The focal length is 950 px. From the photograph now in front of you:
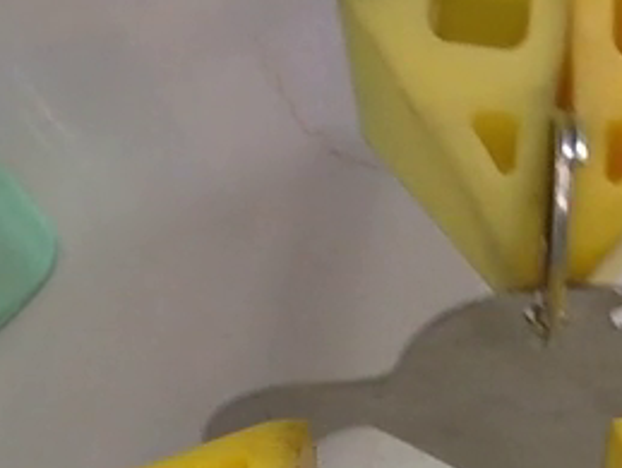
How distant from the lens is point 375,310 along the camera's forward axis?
36.3cm

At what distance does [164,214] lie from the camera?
457 mm

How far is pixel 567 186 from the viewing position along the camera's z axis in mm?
89

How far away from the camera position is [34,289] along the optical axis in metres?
0.452

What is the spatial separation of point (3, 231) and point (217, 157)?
0.101 meters

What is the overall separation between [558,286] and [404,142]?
0.022 meters

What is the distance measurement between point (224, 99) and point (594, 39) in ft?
1.384

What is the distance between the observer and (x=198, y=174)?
0.469 m

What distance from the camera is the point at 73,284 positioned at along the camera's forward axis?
1.474 ft

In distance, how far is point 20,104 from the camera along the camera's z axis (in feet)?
1.930

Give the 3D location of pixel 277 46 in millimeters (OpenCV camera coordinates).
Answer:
(-18, -103, 517)

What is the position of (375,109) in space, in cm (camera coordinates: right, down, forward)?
(0.7, -1.4, 10.4)

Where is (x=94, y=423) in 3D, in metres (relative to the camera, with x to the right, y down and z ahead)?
(-0.081, 0.071, 0.386)

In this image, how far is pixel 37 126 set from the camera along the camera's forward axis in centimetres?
56.1

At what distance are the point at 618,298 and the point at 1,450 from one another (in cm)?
34.4

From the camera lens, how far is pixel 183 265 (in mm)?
427
